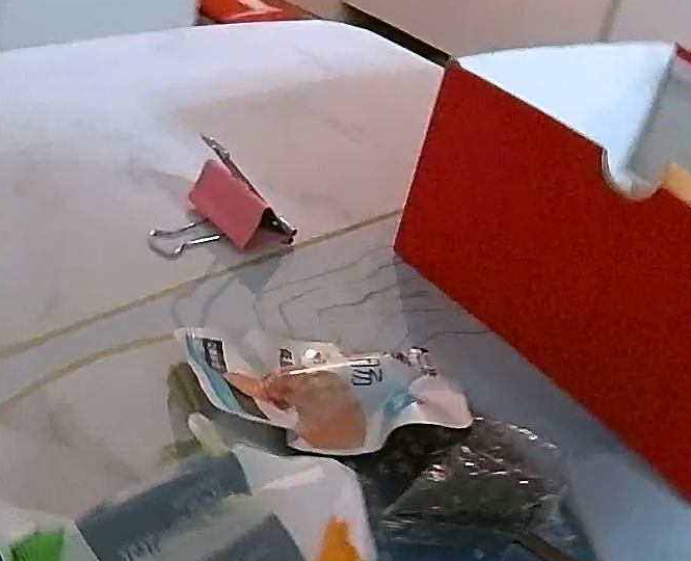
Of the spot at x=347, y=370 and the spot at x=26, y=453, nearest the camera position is the spot at x=26, y=453.
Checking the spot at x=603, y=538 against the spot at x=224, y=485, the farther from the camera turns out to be the spot at x=603, y=538.
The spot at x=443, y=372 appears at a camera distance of 34.2 cm.
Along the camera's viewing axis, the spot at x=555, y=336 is 34.8 cm out.
